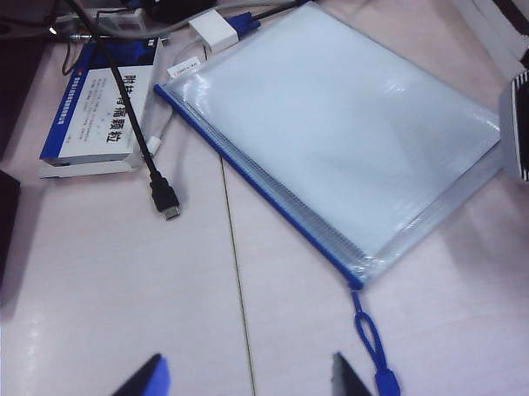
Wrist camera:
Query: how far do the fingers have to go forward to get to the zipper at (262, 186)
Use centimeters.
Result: 27.0 cm
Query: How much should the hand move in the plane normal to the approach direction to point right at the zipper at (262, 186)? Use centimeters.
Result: left by 1.5 cm; down by 8.1 cm
